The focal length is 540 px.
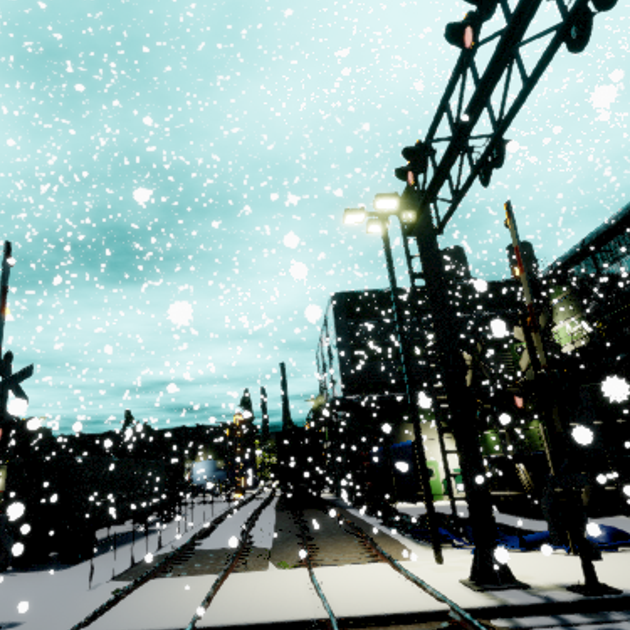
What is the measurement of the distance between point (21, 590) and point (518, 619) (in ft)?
39.3

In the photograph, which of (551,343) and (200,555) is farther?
(200,555)

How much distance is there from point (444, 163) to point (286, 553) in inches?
541

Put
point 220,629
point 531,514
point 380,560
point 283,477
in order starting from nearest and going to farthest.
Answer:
point 220,629 → point 380,560 → point 531,514 → point 283,477

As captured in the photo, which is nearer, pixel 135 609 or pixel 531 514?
pixel 135 609

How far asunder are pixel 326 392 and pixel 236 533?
3190 centimetres

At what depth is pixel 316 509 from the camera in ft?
117

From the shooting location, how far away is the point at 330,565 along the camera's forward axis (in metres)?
16.1

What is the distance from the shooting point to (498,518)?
26.2 meters

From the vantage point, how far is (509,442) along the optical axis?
32.6 metres

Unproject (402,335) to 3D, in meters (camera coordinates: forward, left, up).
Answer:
(16.26, -2.48, -0.45)

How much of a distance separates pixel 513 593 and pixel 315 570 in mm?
5384

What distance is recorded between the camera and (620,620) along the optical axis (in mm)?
10127

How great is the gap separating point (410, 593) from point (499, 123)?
9215mm

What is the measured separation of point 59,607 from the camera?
12279 millimetres

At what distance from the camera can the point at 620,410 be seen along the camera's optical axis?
2540 centimetres

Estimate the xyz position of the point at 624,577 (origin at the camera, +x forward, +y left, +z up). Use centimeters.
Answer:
(1216, -604, -503)

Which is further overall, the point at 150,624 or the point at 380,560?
the point at 380,560

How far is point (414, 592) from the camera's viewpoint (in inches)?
466

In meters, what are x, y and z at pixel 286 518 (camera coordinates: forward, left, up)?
(31.83, 1.77, -10.94)

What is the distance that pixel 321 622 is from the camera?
1017 cm

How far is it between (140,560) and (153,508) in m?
14.4

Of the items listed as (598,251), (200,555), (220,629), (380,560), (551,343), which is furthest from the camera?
(598,251)
